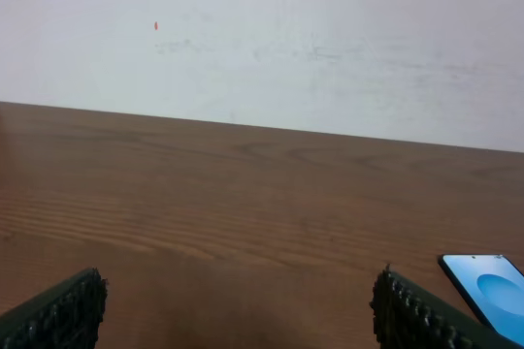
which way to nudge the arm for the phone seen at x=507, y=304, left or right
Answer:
right
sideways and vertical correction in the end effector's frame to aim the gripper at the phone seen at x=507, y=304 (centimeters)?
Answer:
right by 24.5 centimeters, down by 16.1 centimeters
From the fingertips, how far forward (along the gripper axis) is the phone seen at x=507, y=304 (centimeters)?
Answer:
13.5 centimeters
